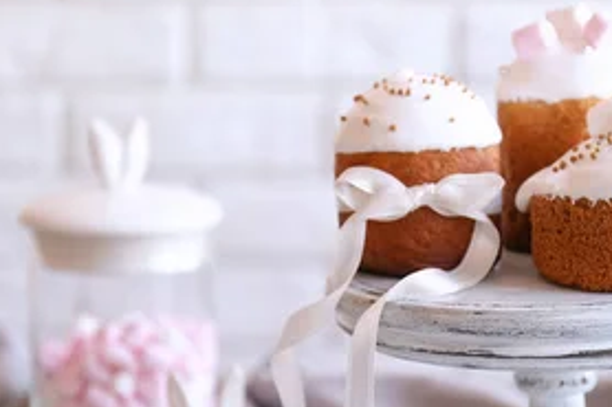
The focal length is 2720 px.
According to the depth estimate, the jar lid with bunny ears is 4.0 ft from the camera.
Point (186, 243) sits 4.1 ft from the camera.
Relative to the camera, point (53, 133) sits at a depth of 5.2 ft.
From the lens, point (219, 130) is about 5.1 ft away.
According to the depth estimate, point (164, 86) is 5.1 ft from the camera.
